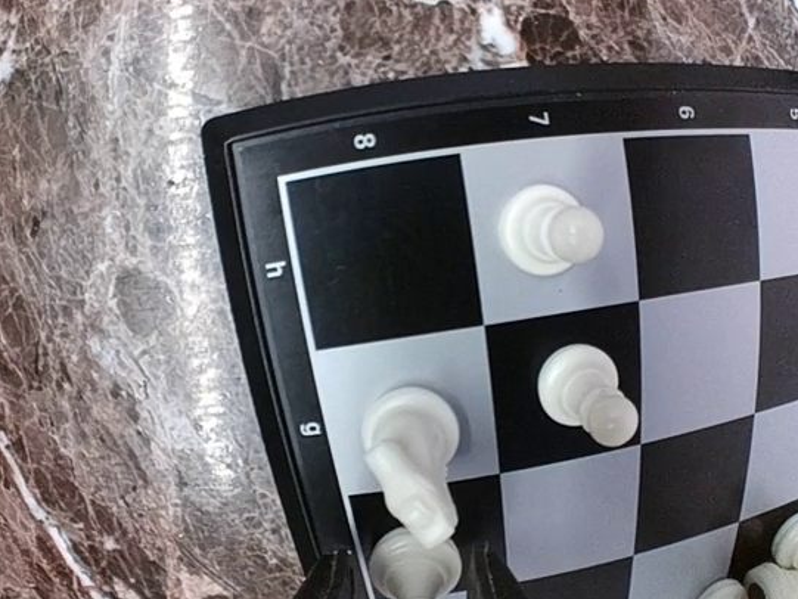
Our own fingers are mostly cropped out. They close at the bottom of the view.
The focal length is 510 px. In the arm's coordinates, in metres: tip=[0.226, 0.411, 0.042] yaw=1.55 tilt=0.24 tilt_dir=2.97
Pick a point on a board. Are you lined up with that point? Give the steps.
Board: pixel (735, 295)
Spot straight below the gripper: (410, 576)
Offset right in the image ≈ 0.070 m
Offset up in the image ≈ 0.055 m
Image right, in the arm's axes = (cos(yaw), sin(yaw)) = (cos(1.55), sin(1.55)) = (0.021, 1.000)
Image up, in the arm's axes = (-sin(yaw), cos(yaw)) = (-1.000, 0.021)
Move = offset right * image right + offset up * image up = 0.070 * (0.021, 1.000) + 0.055 * (-1.000, 0.021) = (-0.054, 0.071) m
New position = tip + move = (0.226, 0.411) + (-0.054, 0.071) = (0.172, 0.482) m
Length of the move = sqrt((-0.054)^2 + 0.071^2) = 0.089 m
Lined up (within 0.02 m)? 0.089 >= 0.02, so no
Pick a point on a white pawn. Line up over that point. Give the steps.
White pawn: pixel (577, 385)
Spot straight below the gripper: (410, 576)
Offset right in the image ≈ 0.030 m
Offset up in the image ≈ 0.041 m
Image right, in the arm's axes = (cos(yaw), sin(yaw)) = (cos(1.55), sin(1.55)) = (0.021, 1.000)
Image up, in the arm's axes = (-sin(yaw), cos(yaw)) = (-1.000, 0.021)
Move = offset right * image right + offset up * image up = 0.030 * (0.021, 1.000) + 0.041 * (-1.000, 0.021) = (-0.040, 0.031) m
New position = tip + move = (0.226, 0.411) + (-0.040, 0.031) = (0.186, 0.442) m
Length of the move = sqrt((-0.040)^2 + 0.031^2) = 0.051 m
Lined up before moving (within 0.02 m)? 0.051 >= 0.02, so no
